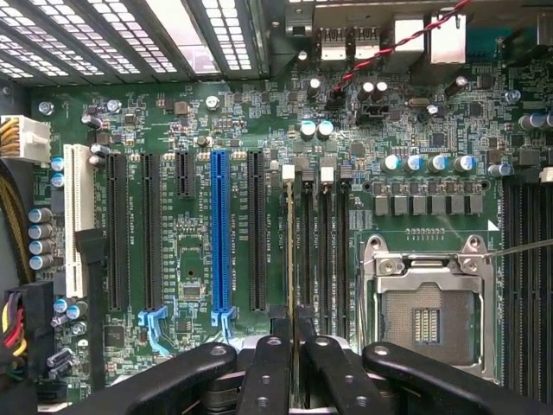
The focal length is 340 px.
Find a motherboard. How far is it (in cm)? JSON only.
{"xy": [243, 199], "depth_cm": 19.8}
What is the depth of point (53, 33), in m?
0.14
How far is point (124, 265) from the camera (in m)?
0.20
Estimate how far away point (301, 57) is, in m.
0.18
